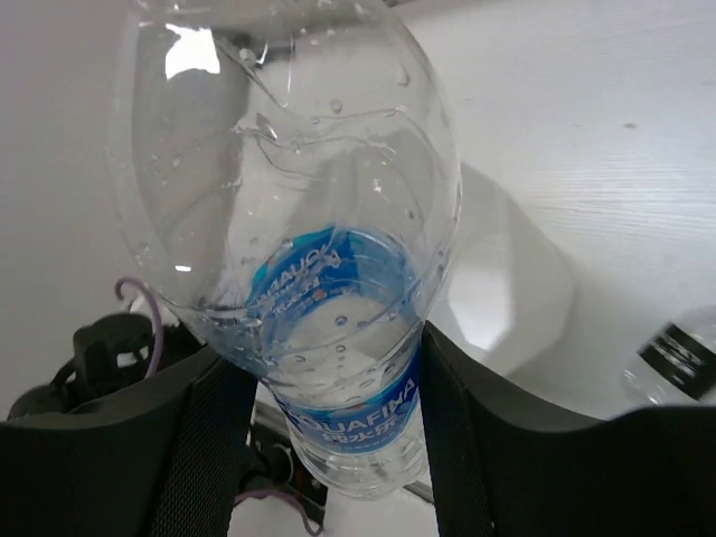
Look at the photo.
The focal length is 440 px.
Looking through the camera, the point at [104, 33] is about 28.8 in away.
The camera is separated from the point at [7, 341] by 27.6 in.
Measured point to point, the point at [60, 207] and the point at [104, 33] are 12.0 in apart.
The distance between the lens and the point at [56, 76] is 27.2 in.
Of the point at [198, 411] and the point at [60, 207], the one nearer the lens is the point at [198, 411].
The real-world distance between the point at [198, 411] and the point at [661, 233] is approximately 19.8 in.
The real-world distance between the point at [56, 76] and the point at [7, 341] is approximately 17.1 in.
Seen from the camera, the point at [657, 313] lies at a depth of 17.5 in.
